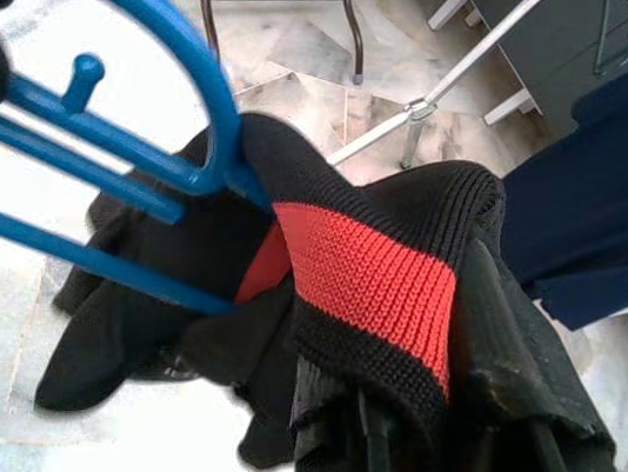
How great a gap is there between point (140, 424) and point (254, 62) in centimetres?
86.0

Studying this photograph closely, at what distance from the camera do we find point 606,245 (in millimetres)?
717

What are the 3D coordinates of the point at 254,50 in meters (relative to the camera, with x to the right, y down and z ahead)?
(-0.152, -0.477, 1.223)

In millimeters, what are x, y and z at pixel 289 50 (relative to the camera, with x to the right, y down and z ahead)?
(-64, -502, 1285)

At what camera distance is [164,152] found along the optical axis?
0.450 feet

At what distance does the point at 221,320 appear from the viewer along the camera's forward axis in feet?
0.540

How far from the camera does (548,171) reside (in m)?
0.882

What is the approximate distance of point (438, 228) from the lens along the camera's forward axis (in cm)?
6.9

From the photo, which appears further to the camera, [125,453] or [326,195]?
[125,453]

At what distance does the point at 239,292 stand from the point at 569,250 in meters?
0.763

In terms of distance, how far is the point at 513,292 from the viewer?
0.066 m

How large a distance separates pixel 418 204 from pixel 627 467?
167.6 cm

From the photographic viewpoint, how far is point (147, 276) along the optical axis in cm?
16.2

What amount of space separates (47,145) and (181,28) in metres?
0.067

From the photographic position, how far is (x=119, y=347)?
0.224 meters

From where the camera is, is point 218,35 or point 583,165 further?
point 218,35

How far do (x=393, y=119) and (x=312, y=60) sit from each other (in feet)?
1.387

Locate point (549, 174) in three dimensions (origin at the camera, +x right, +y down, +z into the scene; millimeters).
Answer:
(440, -114, 877)

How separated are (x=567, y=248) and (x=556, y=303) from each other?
9.6cm

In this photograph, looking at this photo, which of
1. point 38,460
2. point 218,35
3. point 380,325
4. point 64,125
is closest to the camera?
point 380,325

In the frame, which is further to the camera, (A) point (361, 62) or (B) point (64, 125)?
(A) point (361, 62)

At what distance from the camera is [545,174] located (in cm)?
88.6

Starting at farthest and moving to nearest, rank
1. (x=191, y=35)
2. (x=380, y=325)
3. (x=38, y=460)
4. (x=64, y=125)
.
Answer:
(x=38, y=460) → (x=64, y=125) → (x=191, y=35) → (x=380, y=325)
